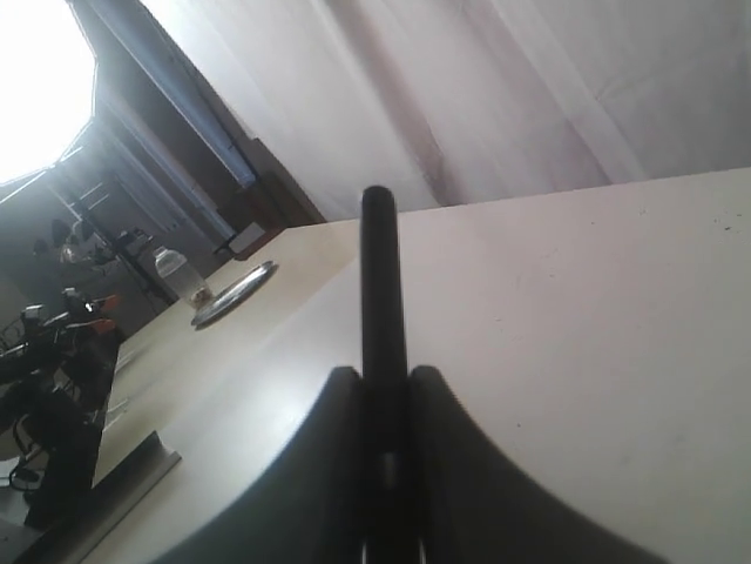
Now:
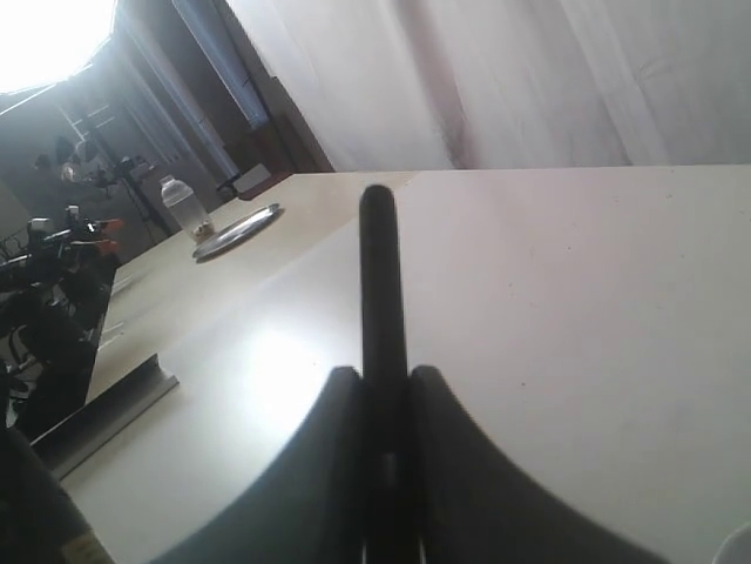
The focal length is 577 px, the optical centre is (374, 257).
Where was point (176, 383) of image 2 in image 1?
[178, 459]
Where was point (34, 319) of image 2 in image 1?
[36, 407]
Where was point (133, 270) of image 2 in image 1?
[136, 344]
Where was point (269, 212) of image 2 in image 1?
[263, 270]
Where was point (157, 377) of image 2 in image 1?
[159, 456]
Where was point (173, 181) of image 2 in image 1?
[165, 252]
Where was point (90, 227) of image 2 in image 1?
[88, 307]
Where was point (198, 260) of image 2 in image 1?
[197, 327]
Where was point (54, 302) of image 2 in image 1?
[55, 388]
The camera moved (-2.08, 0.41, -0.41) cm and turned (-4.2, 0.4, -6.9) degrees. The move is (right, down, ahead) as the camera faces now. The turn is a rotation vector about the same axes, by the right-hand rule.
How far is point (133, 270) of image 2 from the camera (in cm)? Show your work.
Same point in image 1: (136, 344)
Lens distortion: small
Without the rotation = (136, 344) rotated by (4.2, -0.4, 6.9) degrees = (127, 272)
Shift in x = 127 - 133 = -6 px, too small to triangulate
Estimated depth: about 205.9 cm
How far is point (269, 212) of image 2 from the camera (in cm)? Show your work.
Same point in image 1: (263, 270)
Lens distortion: small
Without the rotation = (263, 270) rotated by (4.2, -0.4, 6.9) degrees = (260, 214)
Shift in x = 260 - 269 = -9 px, too small to triangulate
Estimated depth: about 159.5 cm
